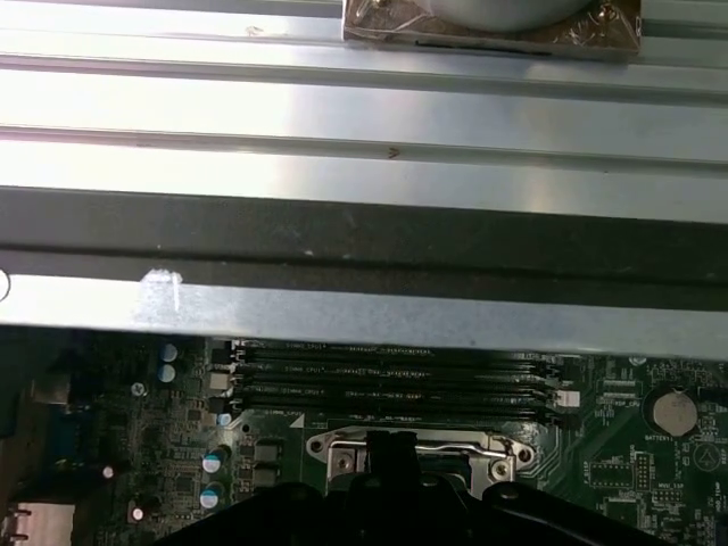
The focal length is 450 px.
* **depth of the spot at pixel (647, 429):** 205 mm
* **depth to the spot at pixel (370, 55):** 243 mm
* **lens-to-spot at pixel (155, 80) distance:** 241 mm
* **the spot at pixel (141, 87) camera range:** 241 mm
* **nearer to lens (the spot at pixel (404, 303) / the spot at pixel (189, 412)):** the spot at pixel (404, 303)
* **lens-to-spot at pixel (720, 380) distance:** 206 mm
